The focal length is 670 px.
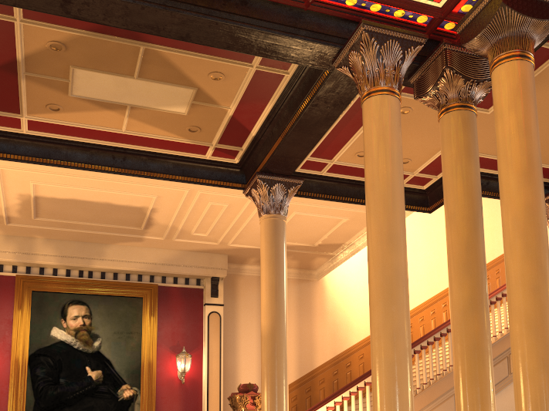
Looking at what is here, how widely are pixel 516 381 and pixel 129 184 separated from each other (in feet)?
23.1

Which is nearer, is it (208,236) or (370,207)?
(370,207)

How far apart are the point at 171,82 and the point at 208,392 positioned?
6.93 m

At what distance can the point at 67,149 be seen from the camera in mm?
8975

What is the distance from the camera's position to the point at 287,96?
7.92m

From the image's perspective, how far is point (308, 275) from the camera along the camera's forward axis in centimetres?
1467

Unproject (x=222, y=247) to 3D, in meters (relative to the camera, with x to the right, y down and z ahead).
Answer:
(-0.99, 0.81, 13.17)

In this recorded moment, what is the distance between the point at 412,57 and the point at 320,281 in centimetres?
878

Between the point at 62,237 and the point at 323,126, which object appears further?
the point at 62,237

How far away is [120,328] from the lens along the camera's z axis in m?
12.8

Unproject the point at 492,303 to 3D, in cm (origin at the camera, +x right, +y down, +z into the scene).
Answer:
(379, 165, 1134)

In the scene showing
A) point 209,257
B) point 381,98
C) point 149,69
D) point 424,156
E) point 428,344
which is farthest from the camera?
point 209,257

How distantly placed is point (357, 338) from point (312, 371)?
4.41 ft

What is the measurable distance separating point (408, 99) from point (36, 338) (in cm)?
800

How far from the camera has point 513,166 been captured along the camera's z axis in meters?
5.49

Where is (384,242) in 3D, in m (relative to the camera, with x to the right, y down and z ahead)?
(0.95, 0.31, 5.78)

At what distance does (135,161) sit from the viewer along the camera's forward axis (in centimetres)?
922

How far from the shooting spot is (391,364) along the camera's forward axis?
211 inches

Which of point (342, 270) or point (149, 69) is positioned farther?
point (342, 270)

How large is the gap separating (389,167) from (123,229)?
722 centimetres

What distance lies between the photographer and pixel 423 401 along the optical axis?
10.3 meters

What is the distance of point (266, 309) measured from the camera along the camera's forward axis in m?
8.66

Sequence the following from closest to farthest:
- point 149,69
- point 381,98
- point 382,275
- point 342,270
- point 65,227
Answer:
point 382,275, point 381,98, point 149,69, point 65,227, point 342,270
